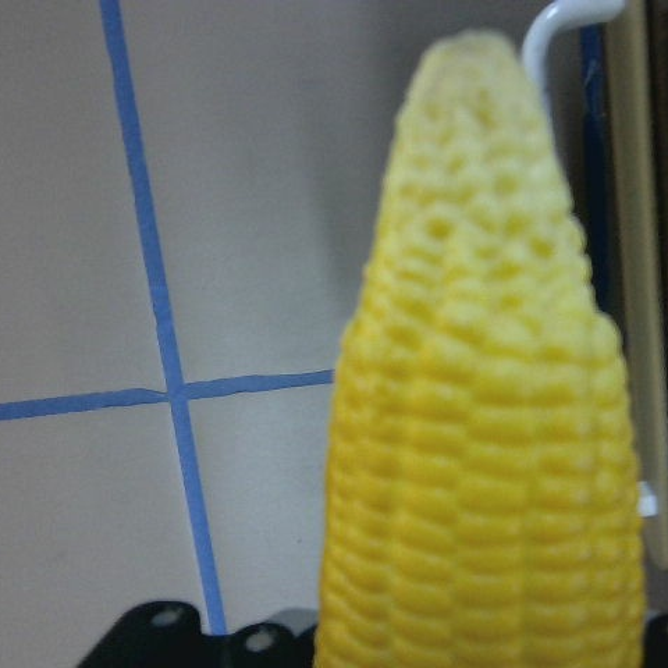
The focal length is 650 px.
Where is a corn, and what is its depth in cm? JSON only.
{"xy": [484, 549], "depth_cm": 9.3}
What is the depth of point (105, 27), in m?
0.332
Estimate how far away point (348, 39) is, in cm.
33.7
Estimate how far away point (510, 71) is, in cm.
10.4
